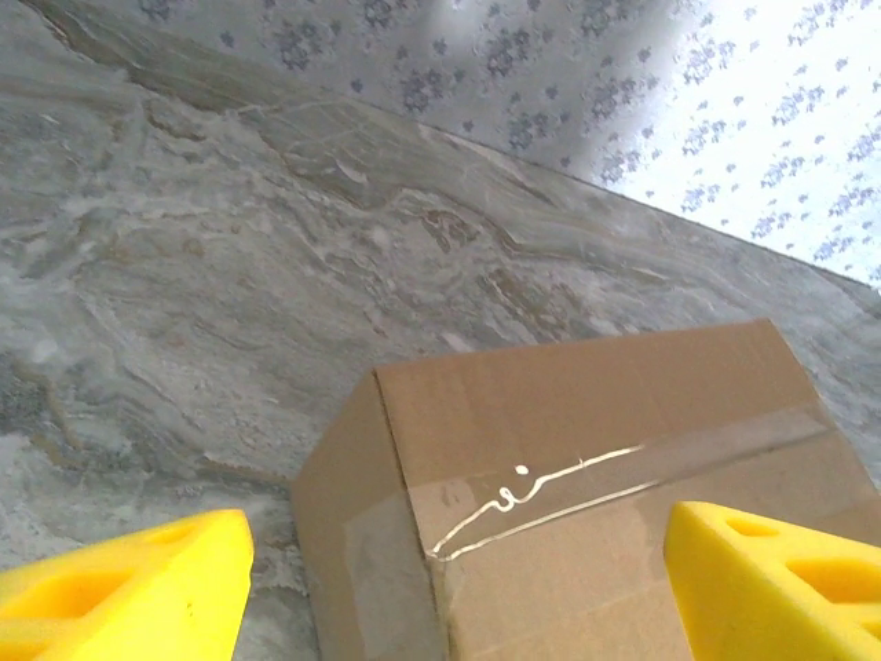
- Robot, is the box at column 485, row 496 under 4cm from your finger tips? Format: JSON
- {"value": false}
